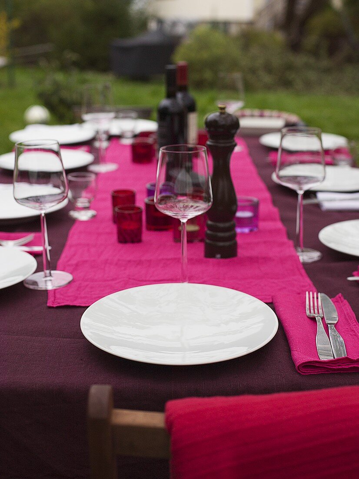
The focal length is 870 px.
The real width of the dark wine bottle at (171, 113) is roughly 0.2 feet.
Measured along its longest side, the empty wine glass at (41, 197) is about 0.9 feet.
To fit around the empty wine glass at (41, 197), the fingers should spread 0.3 feet.
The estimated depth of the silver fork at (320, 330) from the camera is 4.4 feet.
